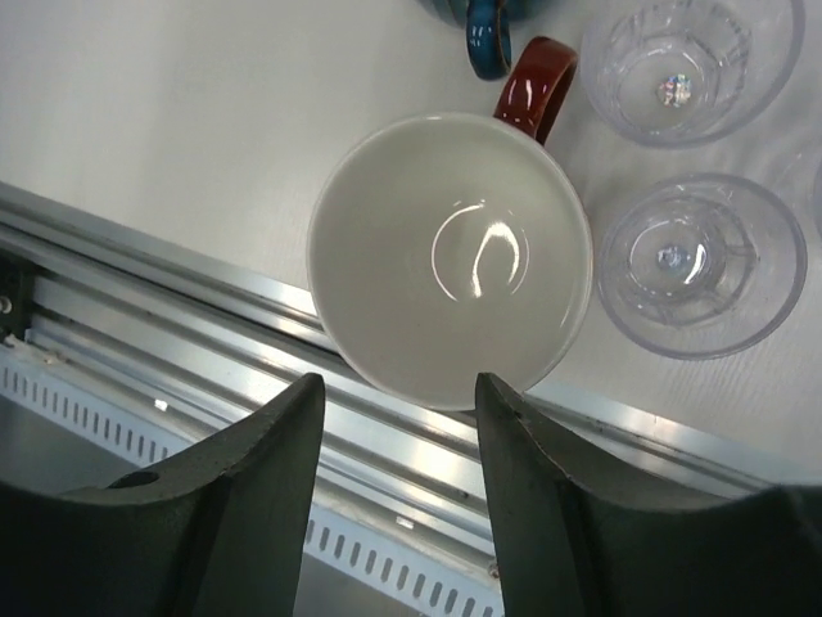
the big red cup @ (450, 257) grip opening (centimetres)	10.7
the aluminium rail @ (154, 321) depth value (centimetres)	34.0
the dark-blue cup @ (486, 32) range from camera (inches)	7.6
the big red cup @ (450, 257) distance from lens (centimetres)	26.5
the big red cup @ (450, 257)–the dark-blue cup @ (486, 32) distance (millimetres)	107
